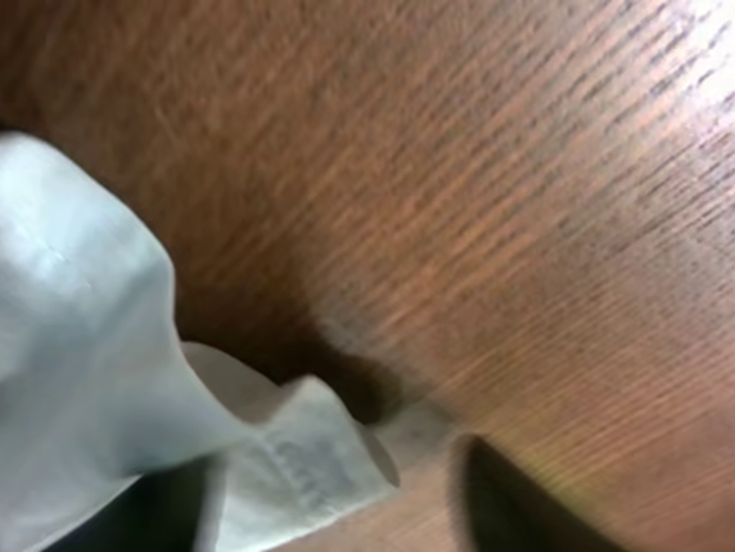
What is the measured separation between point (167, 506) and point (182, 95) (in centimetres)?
5.4

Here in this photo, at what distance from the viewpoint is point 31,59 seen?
0.058 metres

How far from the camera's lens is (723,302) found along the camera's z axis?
0.281ft

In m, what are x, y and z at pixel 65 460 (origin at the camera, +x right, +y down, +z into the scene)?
(-0.052, 0.031, 0.081)

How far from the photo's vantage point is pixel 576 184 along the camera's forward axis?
0.236 ft

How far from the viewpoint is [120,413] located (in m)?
0.076

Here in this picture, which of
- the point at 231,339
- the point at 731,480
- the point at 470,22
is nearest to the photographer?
the point at 470,22

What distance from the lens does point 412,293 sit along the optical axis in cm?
8.1

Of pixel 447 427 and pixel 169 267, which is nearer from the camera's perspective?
pixel 169 267

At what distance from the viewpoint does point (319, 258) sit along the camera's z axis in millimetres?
77

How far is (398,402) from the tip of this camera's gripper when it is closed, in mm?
16

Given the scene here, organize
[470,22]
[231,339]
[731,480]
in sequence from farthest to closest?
1. [731,480]
2. [231,339]
3. [470,22]

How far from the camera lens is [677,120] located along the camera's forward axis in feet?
0.222

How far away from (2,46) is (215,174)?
0.029 meters

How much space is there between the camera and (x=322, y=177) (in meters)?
0.069

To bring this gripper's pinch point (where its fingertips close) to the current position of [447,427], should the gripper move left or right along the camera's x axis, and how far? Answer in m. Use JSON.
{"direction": "right", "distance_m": 0.022}

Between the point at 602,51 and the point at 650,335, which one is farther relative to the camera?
the point at 650,335

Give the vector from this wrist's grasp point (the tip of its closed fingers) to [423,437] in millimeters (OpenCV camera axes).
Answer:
(18, -2, 7)

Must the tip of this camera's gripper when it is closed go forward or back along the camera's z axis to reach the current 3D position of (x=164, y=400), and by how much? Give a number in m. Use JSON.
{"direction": "back", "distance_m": 0.020}

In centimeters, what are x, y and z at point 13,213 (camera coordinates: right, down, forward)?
(-4.9, -0.9, 6.5)

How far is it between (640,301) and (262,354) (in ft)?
0.211

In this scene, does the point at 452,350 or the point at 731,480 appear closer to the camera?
the point at 452,350

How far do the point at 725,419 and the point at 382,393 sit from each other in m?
0.069

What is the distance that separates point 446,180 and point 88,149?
0.049 metres

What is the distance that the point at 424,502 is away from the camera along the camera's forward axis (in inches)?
4.49

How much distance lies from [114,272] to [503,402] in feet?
0.238

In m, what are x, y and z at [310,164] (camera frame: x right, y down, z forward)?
(-0.008, -0.015, 0.068)
